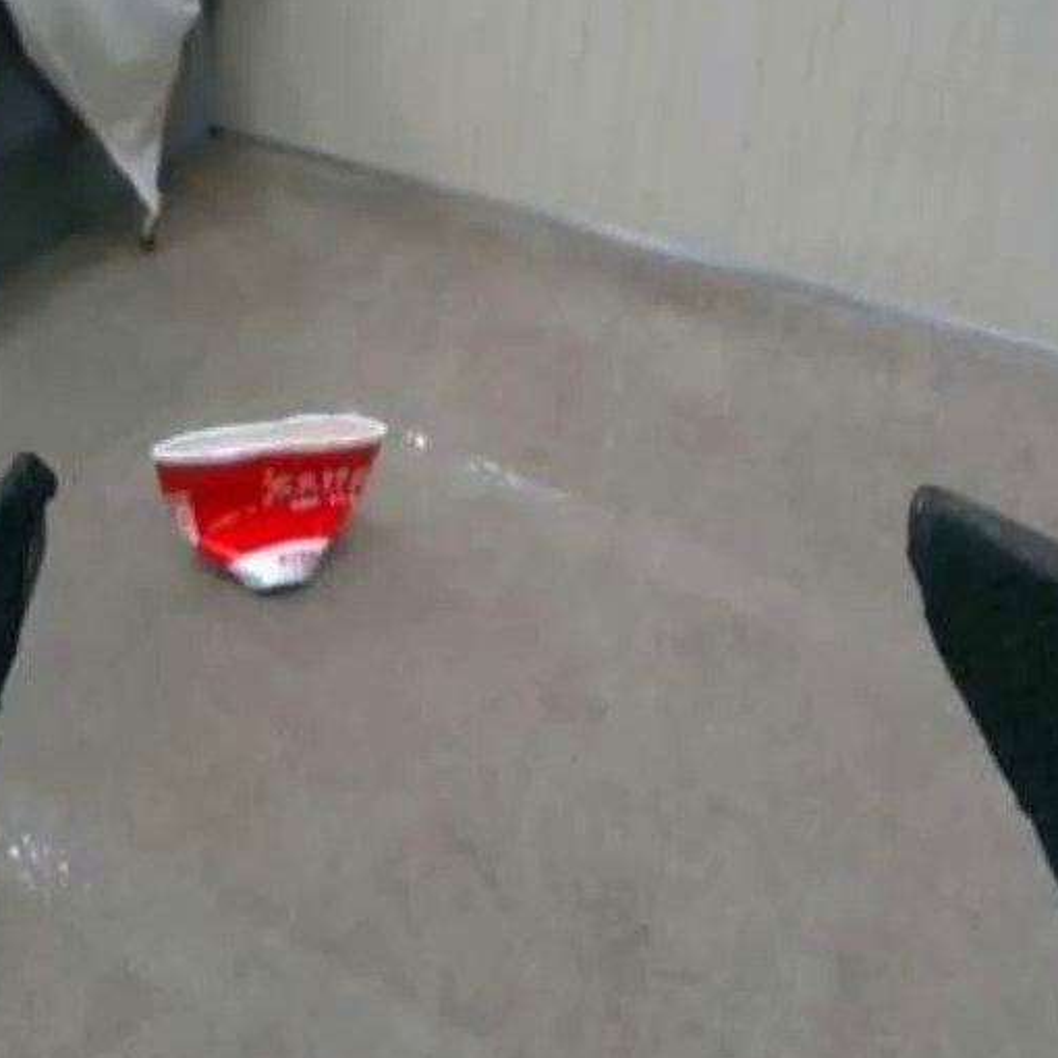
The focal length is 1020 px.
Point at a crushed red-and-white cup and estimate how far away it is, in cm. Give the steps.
Position in the image: (260, 490)
Edge pixels: (175, 518), (362, 492)
Apparent size = sqrt((362 - 175)**2 + (518 - 492)**2) = 189 px
True size ~ 13.2 cm
Distance = focal length * true size / apparent size = 1020 * 13.2 / 189 = 71.2 cm
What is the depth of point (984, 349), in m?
1.031
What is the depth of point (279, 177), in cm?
124.0
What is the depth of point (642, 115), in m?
1.107
